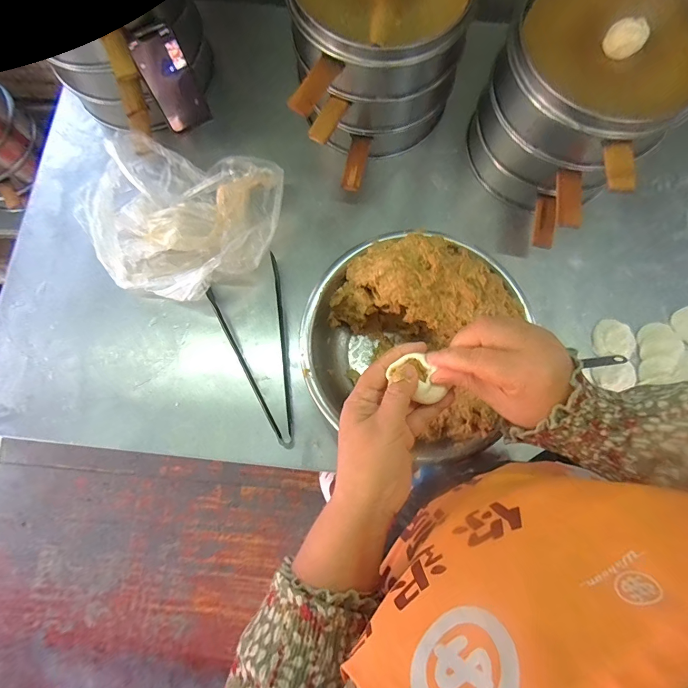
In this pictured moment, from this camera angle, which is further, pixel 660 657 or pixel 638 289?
pixel 638 289

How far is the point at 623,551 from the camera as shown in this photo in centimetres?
18.9

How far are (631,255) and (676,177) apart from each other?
0.552 ft

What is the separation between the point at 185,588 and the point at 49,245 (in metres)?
1.13

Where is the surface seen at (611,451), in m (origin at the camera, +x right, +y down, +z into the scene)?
(0.190, 0.076, 0.267)

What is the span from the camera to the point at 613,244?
1.918ft

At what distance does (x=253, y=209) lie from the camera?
1.818 ft

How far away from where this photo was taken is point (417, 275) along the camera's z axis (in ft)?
1.46

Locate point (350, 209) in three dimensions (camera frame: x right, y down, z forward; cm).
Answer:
(1.1, -21.6, 60.3)

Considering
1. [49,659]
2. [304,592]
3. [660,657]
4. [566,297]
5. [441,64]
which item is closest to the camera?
[660,657]

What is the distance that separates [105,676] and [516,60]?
70.86 inches

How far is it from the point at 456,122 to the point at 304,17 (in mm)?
303

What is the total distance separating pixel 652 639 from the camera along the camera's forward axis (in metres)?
0.15

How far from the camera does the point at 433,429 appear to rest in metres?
0.45

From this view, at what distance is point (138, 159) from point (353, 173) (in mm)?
340

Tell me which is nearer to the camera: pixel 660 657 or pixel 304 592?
pixel 660 657

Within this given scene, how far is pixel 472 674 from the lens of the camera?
0.17 metres

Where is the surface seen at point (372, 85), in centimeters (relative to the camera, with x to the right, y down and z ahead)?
(3.8, -34.2, 49.6)

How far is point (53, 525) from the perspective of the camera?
1.26 metres

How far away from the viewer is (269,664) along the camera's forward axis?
246mm

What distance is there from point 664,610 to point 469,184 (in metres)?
0.59

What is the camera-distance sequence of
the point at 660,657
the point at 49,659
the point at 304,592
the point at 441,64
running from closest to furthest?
1. the point at 660,657
2. the point at 304,592
3. the point at 441,64
4. the point at 49,659

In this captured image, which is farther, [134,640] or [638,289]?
[134,640]
